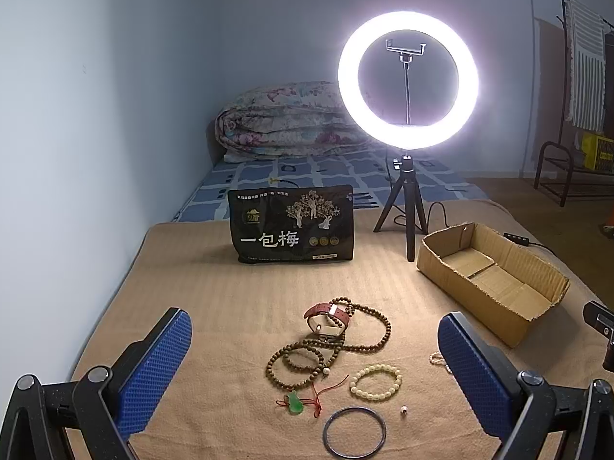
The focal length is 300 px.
(1) Nudging the small black tripod at (406, 181) so it sits nearer the image's vertical centre line means moving it which way, left or right?
A: right
B: left
Solution: B
(2) To centre the small black tripod at (406, 181) in a zoomed-in view, which direction should the image itself be dragged, right or left?
A: left
B: right
Solution: A
